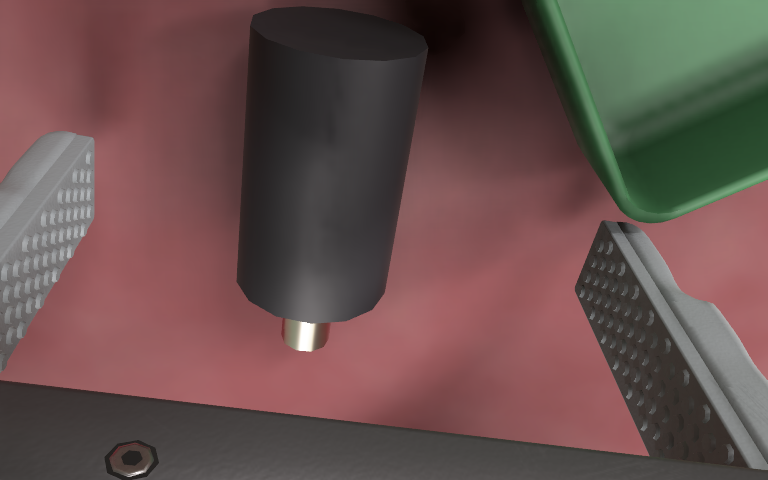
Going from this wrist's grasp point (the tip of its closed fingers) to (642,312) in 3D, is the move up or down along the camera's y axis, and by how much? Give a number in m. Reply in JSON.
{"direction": "down", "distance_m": 0.019}

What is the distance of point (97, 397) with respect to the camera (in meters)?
0.07

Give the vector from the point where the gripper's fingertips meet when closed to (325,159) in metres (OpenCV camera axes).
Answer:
(-0.004, -0.011, -0.022)

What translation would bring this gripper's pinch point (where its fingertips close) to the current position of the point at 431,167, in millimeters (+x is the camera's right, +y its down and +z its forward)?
(19, -13, 19)

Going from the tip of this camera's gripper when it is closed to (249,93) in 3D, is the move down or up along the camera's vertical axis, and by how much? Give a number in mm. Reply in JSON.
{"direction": "up", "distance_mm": 24}

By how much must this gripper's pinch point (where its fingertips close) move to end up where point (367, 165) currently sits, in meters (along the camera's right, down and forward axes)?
(0.004, -0.010, -0.019)

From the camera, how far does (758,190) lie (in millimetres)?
191

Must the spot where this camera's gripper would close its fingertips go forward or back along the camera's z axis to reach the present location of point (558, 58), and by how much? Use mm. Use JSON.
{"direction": "back", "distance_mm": 26}

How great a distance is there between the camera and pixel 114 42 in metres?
0.17

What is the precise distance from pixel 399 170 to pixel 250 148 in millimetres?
31

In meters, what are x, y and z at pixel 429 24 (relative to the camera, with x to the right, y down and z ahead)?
(0.010, -0.049, 0.166)

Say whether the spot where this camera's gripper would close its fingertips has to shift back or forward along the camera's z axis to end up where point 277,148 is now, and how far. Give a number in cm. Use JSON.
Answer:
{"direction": "back", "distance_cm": 2.0}

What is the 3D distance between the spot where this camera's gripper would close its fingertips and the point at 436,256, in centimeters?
4.0

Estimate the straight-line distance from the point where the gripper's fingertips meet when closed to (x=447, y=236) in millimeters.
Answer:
39

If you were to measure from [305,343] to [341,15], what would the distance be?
0.08 m

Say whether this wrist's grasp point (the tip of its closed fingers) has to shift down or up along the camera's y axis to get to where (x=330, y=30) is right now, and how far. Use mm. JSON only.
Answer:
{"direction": "up", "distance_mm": 37}

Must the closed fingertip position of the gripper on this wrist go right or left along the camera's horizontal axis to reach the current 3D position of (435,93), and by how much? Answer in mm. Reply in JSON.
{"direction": "right", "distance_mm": 19}

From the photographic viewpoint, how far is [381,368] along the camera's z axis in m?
0.22

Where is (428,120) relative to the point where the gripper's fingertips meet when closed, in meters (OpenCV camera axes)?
(0.018, -0.024, 0.013)
